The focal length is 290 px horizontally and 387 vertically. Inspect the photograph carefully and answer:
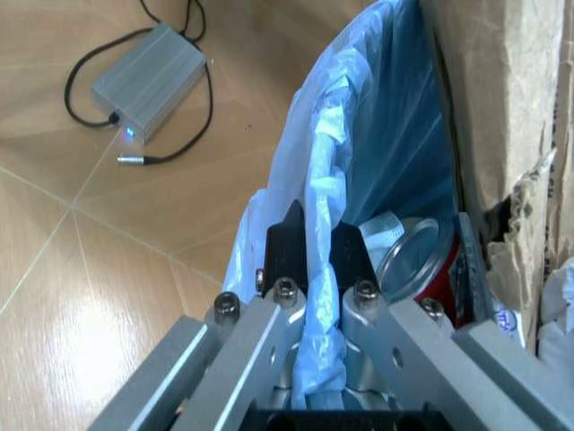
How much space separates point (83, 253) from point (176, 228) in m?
0.167

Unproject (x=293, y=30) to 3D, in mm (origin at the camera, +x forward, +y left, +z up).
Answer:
(1031, -29, 500)

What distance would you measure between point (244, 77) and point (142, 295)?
0.540 m

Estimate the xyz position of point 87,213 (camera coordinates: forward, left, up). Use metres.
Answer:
(0.565, 0.387, 0.007)

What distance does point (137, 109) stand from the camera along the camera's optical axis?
0.637 m

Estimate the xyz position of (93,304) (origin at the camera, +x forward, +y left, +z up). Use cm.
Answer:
(51.5, 34.2, -11.6)

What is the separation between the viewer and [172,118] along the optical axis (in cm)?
71.1

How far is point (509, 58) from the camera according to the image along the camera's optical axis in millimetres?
114

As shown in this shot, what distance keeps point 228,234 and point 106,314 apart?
10.12 inches

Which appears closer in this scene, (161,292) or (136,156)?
(161,292)

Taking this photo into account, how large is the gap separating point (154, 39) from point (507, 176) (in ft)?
2.646

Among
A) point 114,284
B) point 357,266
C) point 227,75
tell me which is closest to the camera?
point 357,266

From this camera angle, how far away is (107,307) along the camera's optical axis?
1.711 feet

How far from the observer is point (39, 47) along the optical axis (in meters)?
0.654

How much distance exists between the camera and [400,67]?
6.12 inches

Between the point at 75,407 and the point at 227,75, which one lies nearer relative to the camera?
the point at 75,407

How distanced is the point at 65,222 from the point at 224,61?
1.709 ft

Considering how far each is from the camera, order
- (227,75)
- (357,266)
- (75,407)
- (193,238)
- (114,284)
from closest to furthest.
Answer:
(357,266), (75,407), (114,284), (193,238), (227,75)

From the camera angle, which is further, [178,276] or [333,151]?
[178,276]

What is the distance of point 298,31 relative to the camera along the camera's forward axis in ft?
3.410

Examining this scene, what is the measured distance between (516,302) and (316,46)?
3.433ft

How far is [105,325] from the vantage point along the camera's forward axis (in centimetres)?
51.0

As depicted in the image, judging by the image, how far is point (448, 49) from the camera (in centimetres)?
12.7
